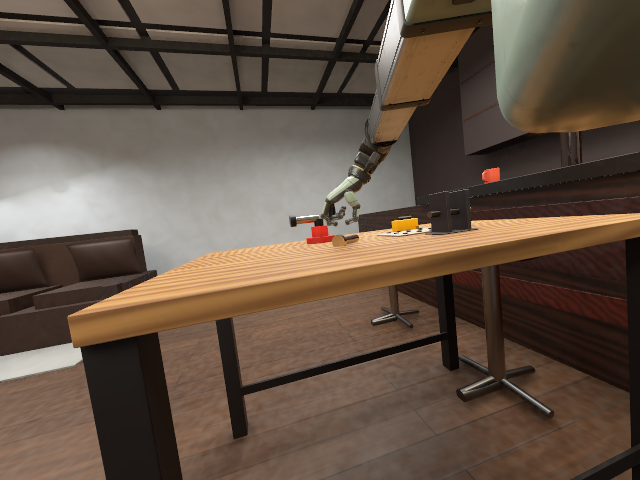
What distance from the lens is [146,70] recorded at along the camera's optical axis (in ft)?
10.190

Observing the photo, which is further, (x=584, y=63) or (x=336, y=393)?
(x=336, y=393)

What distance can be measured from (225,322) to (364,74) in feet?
13.696

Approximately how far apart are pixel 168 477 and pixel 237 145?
14.936ft

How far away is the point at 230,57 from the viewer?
305.1 centimetres

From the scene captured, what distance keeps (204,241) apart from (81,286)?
175.4 cm

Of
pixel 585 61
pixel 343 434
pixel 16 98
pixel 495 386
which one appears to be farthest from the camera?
pixel 16 98

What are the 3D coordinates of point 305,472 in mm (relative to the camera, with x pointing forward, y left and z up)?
(867, 53, -846)

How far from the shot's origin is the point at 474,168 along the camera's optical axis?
368.3 cm

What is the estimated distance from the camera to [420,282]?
2352 mm

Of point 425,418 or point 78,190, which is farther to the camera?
point 78,190

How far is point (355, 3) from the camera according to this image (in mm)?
2428

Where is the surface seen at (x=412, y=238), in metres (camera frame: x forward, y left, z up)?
(0.666, -0.258, 0.004)

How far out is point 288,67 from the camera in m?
3.373

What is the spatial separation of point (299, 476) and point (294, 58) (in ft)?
12.793

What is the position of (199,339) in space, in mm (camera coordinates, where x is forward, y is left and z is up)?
(2104, 1064, -879)

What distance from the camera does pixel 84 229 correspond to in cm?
372.2

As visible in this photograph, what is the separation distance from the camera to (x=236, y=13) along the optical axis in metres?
2.450

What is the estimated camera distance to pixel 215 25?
8.403 feet

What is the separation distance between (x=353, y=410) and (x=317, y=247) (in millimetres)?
891

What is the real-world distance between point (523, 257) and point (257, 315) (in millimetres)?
2456

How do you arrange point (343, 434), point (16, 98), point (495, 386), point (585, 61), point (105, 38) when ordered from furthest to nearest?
point (16, 98), point (105, 38), point (495, 386), point (343, 434), point (585, 61)
